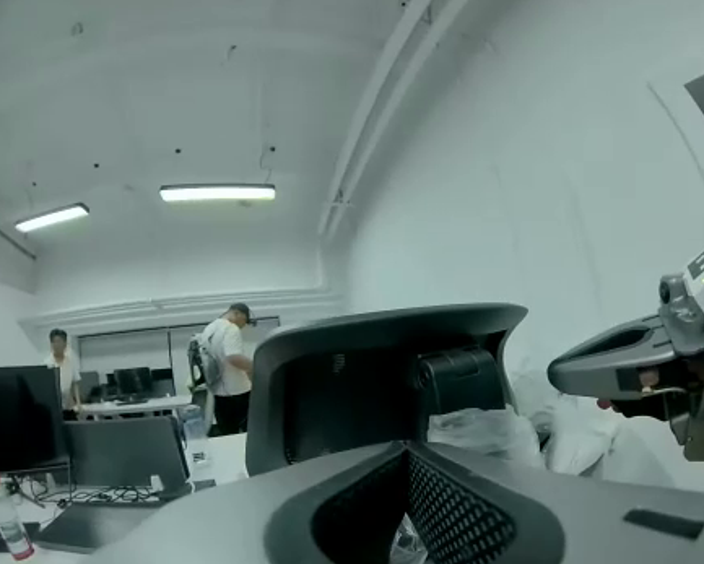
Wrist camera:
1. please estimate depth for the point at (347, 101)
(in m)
2.221 metres.
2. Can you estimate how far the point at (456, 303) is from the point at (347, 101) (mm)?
2187 millimetres.
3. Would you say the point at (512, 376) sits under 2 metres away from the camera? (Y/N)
Y.
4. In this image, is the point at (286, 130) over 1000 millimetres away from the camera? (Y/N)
Y.
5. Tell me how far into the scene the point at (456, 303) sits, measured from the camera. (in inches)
57.6 inches.
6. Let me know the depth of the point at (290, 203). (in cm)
370.7 centimetres.
